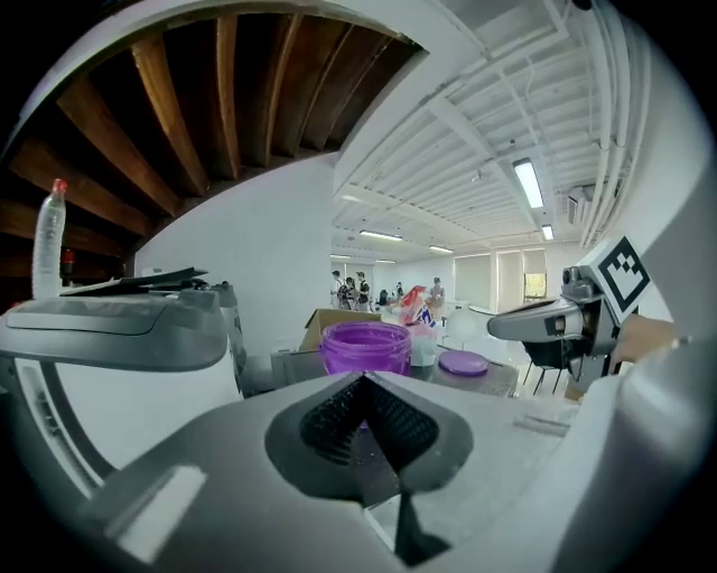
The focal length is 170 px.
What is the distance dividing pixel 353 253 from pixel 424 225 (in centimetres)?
209.3

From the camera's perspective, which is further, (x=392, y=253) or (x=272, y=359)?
(x=392, y=253)

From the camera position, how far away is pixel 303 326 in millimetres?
1531

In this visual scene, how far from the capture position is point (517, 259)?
141.57 inches

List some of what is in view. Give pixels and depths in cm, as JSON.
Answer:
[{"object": "tub", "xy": [366, 346], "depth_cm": 23.6}]

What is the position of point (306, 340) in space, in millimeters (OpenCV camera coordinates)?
(-359, 358, 1085)

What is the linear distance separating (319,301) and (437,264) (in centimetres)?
465.8

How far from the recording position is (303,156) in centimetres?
127.4

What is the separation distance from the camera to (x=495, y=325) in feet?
0.544

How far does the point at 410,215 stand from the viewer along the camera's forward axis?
9.402 ft

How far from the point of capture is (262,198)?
3.962 ft

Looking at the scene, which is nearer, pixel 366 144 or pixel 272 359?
pixel 272 359

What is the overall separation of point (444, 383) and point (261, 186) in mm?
1716

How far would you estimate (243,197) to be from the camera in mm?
1117

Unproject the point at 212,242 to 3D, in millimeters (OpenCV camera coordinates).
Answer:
(-1133, -352, 1036)

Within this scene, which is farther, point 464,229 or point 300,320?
point 464,229

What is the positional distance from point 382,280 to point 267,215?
4.300m

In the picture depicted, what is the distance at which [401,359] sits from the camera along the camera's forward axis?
251 mm
